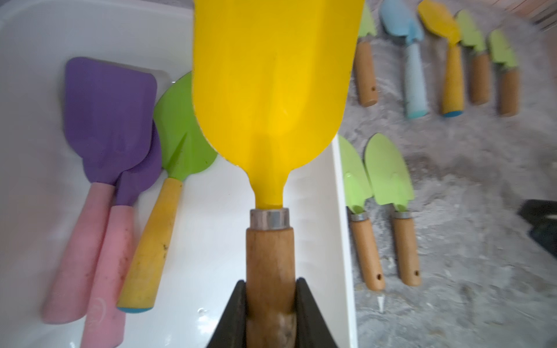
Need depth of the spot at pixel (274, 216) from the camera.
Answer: Around 7.6 centimeters.
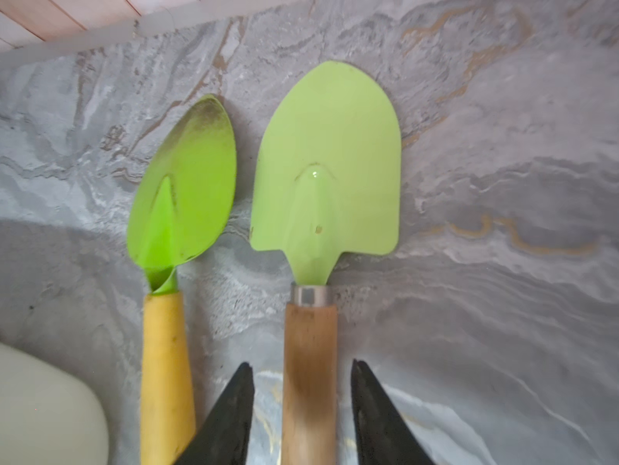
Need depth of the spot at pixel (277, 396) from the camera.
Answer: Around 12.4 centimeters.
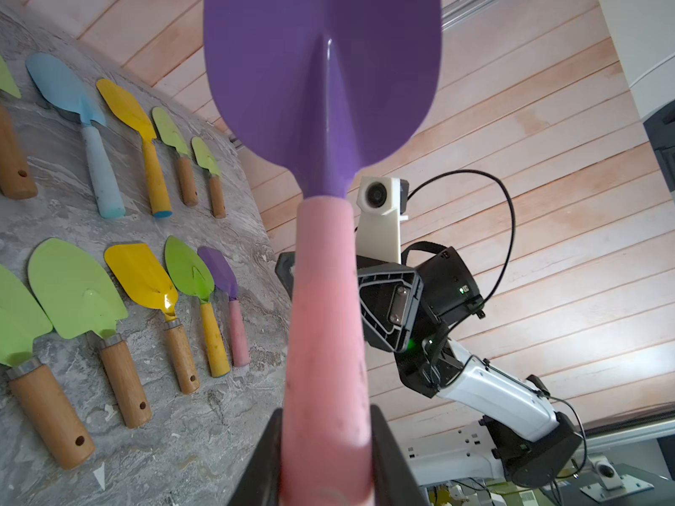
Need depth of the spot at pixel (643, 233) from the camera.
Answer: Around 65.4 centimeters.
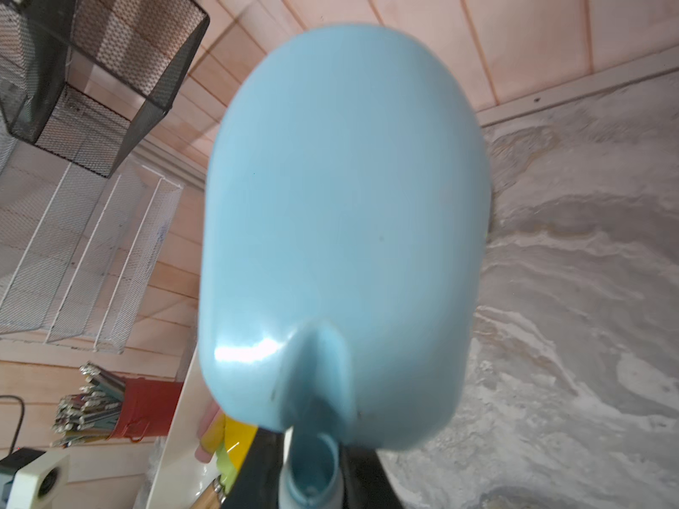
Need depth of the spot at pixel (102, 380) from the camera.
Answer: Around 44.0 centimeters.
